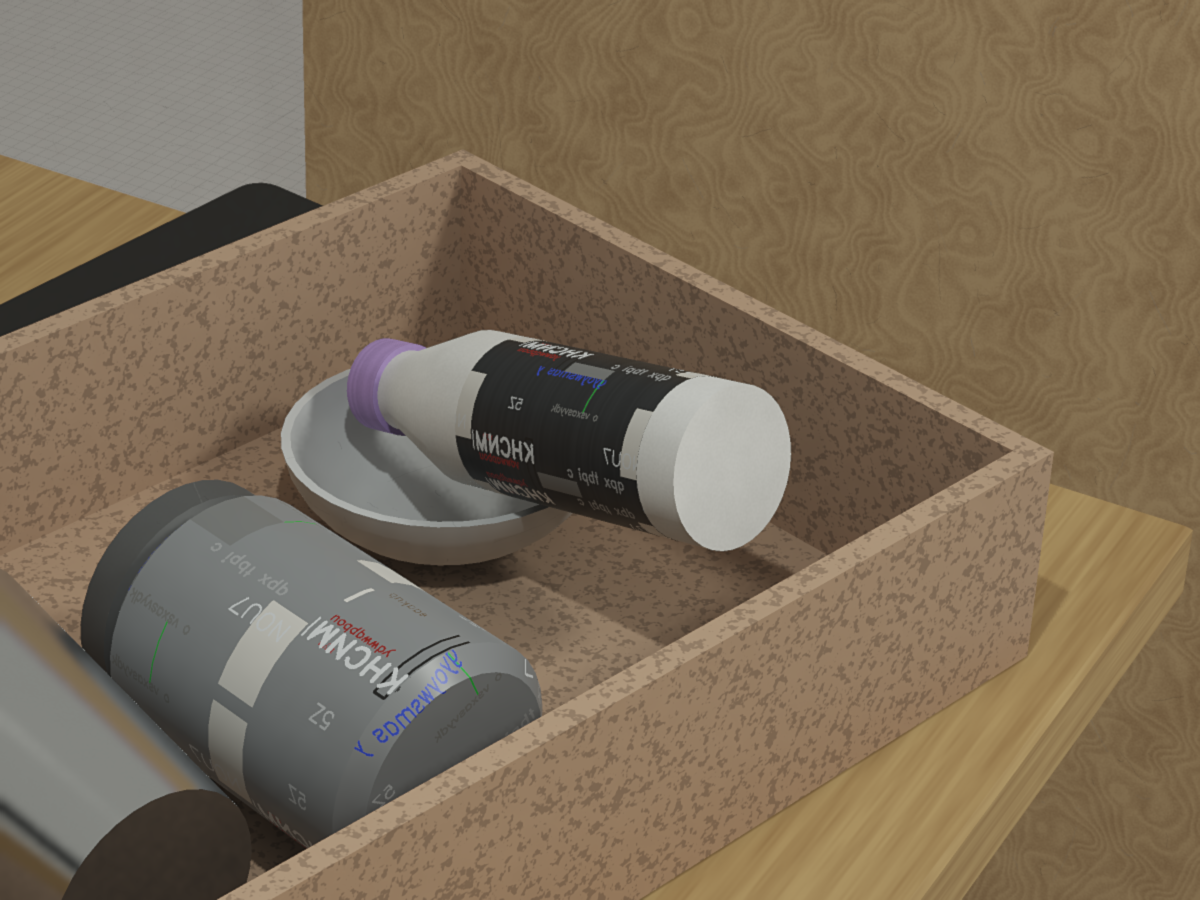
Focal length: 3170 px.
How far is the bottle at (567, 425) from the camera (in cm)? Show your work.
True size ≈ 4.8 cm
Opposite edges: (550, 506), (585, 349)
Size in pixels = √((585 − 550)² + (506 − 349)²) = 161 px
Distance from the camera = focal length × true size ÷ size in pixels = 3170 × 4.8 ÷ 161 = 94.5 cm
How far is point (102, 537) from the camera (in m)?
1.01
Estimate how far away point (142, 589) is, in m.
0.88
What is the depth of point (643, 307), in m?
1.04
